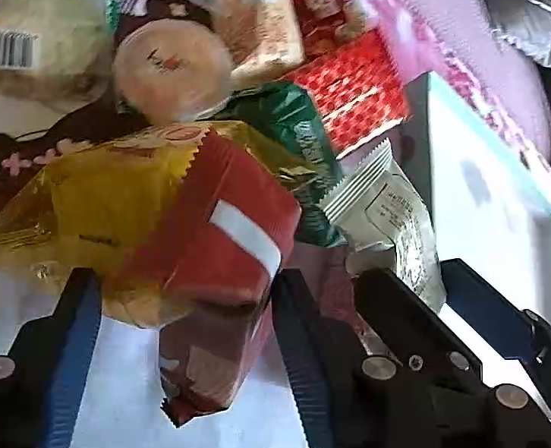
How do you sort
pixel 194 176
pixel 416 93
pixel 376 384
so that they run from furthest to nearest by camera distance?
pixel 416 93 > pixel 194 176 > pixel 376 384

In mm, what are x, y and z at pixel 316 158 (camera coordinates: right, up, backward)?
(16, 25, -182)

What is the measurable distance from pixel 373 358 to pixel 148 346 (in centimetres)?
10.8

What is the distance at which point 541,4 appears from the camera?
53.7 cm

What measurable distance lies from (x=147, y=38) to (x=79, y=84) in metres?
0.034

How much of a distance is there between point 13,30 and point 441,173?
0.307 m

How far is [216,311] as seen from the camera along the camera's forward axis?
11.6 centimetres

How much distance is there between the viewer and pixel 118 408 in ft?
0.509

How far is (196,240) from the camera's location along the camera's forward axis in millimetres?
104

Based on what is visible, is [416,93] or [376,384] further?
[416,93]

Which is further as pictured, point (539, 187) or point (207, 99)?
point (539, 187)

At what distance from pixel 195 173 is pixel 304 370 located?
0.052 metres

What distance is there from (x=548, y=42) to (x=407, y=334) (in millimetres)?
653

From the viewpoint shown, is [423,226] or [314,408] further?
[423,226]

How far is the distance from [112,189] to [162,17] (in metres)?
0.145

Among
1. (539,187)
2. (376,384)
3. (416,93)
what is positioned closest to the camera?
(376,384)

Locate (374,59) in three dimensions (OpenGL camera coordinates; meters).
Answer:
(0.058, 0.090, -0.248)

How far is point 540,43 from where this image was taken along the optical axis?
1.923 ft

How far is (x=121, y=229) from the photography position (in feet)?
0.365

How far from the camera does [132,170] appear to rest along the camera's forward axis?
4.42 inches

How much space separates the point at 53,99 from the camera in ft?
0.549

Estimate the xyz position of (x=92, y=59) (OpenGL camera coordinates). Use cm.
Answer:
(-7.2, 6.6, -16.8)

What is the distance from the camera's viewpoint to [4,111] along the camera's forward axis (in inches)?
6.12
